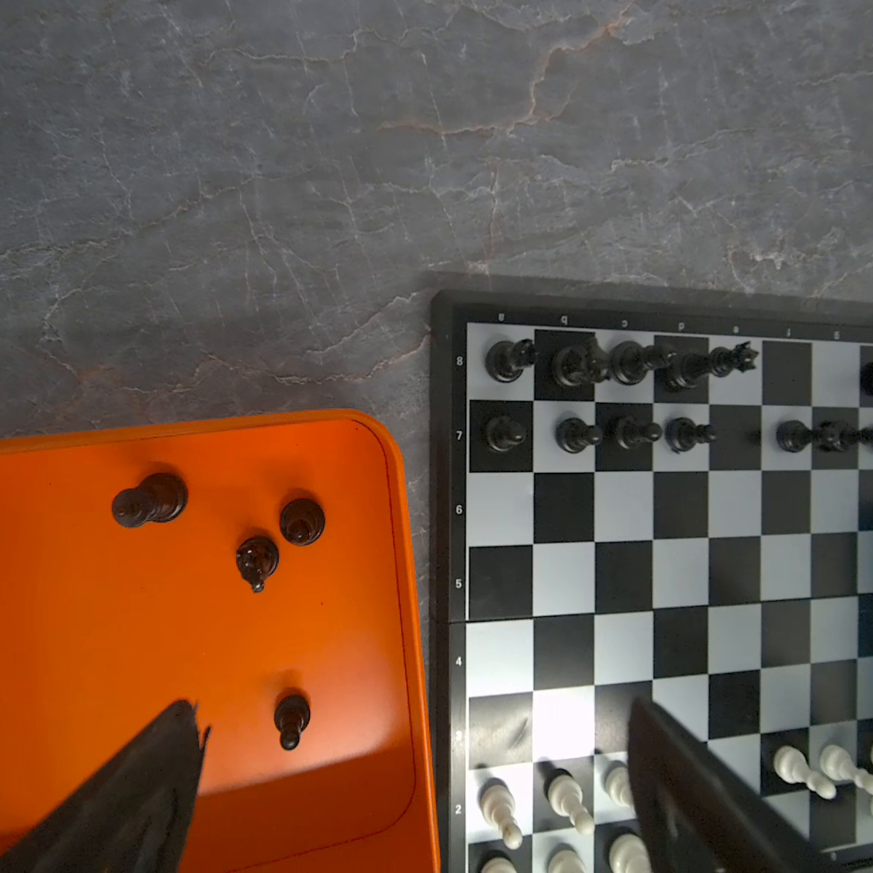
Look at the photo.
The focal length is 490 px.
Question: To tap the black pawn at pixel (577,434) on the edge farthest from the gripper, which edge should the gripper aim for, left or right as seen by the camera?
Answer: right

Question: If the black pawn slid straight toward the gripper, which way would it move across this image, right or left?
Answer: left

